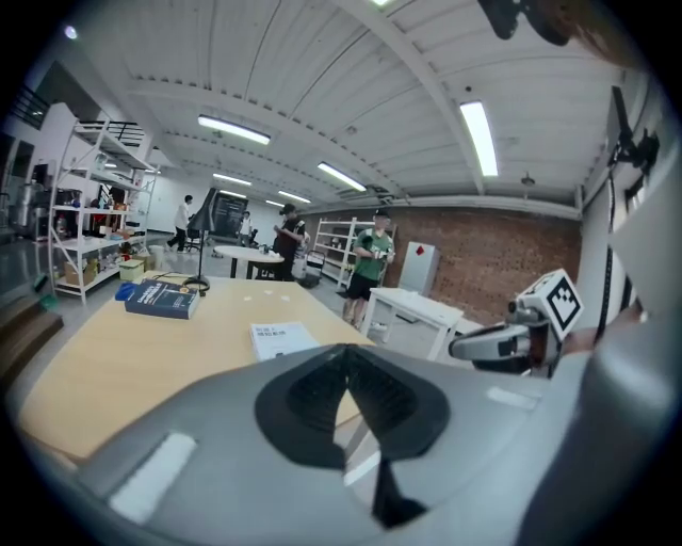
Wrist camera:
[INFO] depth to point x=350, y=122 (m): 1.85
[INFO] farther of point x=333, y=342 and point x=452, y=242: point x=452, y=242
[INFO] distance from camera to point x=263, y=284 (m): 0.98
[INFO] point x=288, y=209-point x=454, y=254 closer to camera: point x=288, y=209
